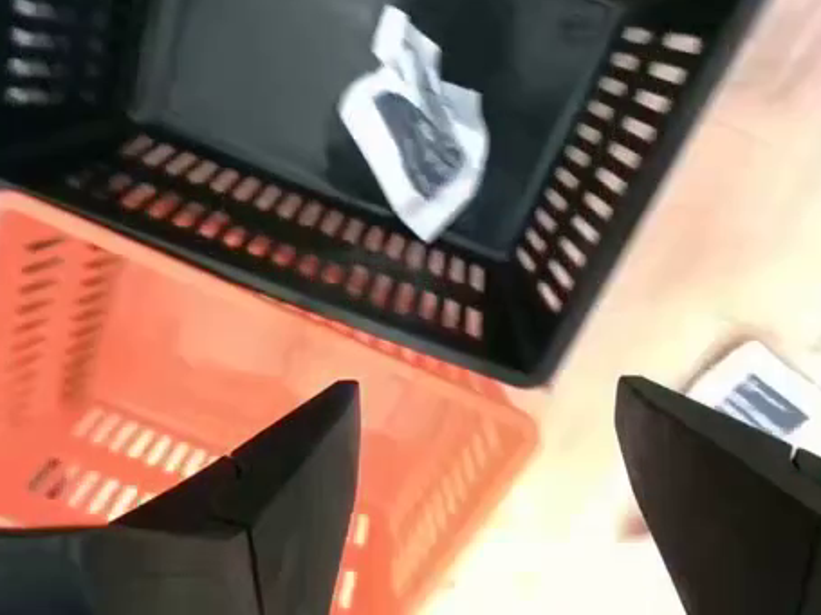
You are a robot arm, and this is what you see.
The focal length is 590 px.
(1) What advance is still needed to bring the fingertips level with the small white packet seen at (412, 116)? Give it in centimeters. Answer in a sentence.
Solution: The fingertips would come level with the small white packet seen at (412, 116) after a forward move of 8.0 cm.
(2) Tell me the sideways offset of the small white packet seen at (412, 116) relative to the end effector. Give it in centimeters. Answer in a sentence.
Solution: Lining my fingers up with the small white packet seen at (412, 116) takes a sideways move of 1.6 cm left.
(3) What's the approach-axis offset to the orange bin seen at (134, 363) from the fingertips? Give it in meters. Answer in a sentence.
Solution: The remaining forward travel before the fingers are even with the orange bin seen at (134, 363) is 0.100 m.
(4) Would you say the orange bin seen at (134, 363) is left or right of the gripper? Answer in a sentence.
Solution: In this image, the orange bin seen at (134, 363) sits on the gripper's left.
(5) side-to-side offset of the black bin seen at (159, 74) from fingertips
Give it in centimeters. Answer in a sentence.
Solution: The lateral move that lines the hand up with the black bin seen at (159, 74) is 9.2 cm left.
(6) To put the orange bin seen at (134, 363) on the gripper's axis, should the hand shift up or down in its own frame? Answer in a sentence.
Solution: To aim directly at the orange bin seen at (134, 363), the end effector must shift, in its own frame, down.
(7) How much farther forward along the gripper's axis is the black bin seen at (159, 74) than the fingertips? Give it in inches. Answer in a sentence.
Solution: The forward offset of the black bin seen at (159, 74) from the gripper's fingertips along the approach axis is 3.6 in.
